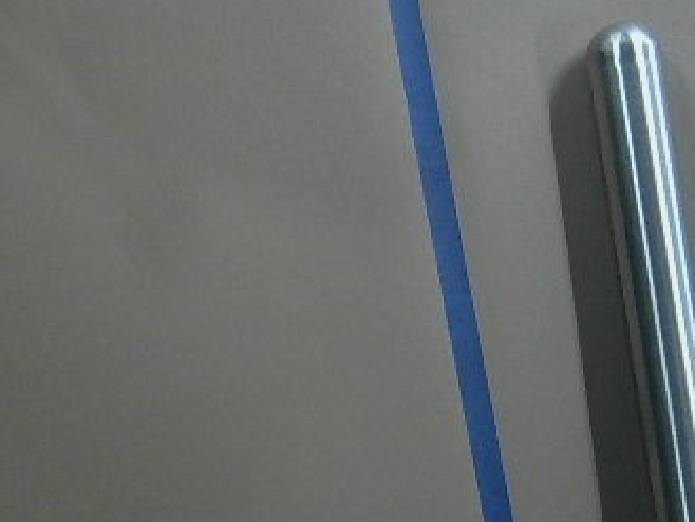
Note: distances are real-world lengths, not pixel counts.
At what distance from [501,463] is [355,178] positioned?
109 millimetres

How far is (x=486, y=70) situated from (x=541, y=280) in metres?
0.073

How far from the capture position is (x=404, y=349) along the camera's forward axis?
0.335m

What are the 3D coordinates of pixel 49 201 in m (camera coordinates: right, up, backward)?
(-0.099, 0.020, -0.327)

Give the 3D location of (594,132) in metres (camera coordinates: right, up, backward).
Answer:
(0.083, 0.043, -0.326)

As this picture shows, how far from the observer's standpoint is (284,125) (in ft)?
1.066

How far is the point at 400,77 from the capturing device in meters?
0.324

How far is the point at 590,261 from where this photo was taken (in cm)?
33.1

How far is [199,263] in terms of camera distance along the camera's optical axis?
1.084 ft

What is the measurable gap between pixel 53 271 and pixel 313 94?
4.12 inches

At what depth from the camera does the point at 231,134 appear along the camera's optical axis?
0.325 m

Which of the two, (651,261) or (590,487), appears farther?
(590,487)

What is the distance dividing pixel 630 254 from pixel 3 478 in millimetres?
222

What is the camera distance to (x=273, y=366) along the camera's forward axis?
1.099 feet

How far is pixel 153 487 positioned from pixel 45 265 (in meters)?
0.083

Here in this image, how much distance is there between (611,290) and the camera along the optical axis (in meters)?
0.332

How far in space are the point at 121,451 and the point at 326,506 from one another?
72 millimetres

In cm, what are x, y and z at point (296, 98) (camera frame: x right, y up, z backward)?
(-1.7, 5.4, -32.4)

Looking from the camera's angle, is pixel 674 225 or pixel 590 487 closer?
pixel 674 225

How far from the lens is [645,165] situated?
0.313m
